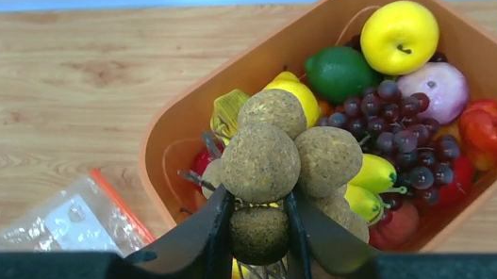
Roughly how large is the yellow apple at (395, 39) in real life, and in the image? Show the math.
Actual span ~ 7.8 cm
Endpoints: (366, 57), (434, 17)
Apparent span = sqrt((434 - 366)**2 + (57 - 17)**2) = 79 px
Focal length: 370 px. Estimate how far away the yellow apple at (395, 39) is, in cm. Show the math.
Depth = focal length * actual span / apparent span = 370 * 7.8 / 79 = 36.5 cm
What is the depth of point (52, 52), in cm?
67.2
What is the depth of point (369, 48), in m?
0.390
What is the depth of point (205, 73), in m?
0.611
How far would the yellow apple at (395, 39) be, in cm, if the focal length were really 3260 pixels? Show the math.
Depth = focal length * actual span / apparent span = 3260 * 7.8 / 79 = 321.9 cm
